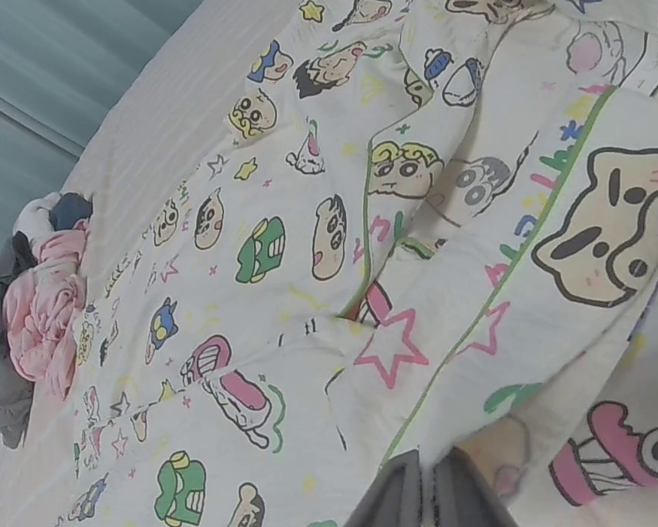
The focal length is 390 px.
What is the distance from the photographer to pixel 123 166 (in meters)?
0.695

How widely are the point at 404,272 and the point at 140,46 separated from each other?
1.618 meters

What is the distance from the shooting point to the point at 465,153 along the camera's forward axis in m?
0.182

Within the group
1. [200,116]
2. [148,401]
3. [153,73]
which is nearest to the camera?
[148,401]

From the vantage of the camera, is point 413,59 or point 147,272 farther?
point 147,272

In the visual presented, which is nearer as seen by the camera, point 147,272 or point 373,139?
point 373,139

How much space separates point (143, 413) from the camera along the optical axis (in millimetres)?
272

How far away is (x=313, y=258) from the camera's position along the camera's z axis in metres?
0.227

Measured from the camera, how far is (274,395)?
19.0cm

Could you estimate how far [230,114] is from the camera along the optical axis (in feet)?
1.010

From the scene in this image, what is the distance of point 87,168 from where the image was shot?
1062mm

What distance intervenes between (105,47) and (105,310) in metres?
1.346

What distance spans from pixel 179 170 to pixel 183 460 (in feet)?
1.053

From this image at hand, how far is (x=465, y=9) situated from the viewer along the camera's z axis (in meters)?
0.190

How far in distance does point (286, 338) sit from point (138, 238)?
0.957 ft

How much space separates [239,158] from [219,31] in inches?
19.33

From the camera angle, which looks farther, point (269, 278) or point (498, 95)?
point (269, 278)

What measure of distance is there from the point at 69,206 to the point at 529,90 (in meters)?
0.806

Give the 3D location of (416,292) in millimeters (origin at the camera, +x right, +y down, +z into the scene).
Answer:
(29, 10, 129)

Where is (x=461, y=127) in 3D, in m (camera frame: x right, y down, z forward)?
(0.063, -0.067, 0.175)

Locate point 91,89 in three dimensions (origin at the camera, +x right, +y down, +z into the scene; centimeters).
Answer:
(-96.1, -65.5, 138.0)

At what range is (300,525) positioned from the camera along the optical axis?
6.02 inches

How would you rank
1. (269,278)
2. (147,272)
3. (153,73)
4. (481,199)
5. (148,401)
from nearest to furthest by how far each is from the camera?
(481,199) < (269,278) < (148,401) < (147,272) < (153,73)
